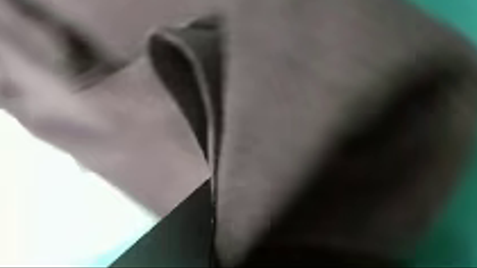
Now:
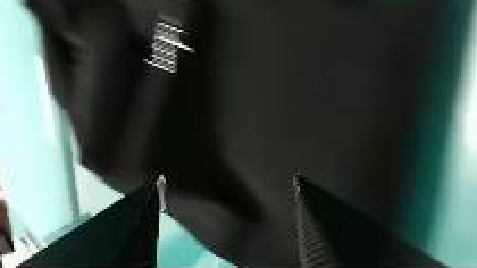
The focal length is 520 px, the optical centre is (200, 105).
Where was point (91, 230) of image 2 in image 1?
on the gripper
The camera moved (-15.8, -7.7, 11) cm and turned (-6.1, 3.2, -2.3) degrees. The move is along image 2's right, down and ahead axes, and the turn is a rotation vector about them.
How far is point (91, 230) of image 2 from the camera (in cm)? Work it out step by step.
Match in image 1: it moves with the camera, so can't triangulate
Estimated depth ≈ 12.6 cm
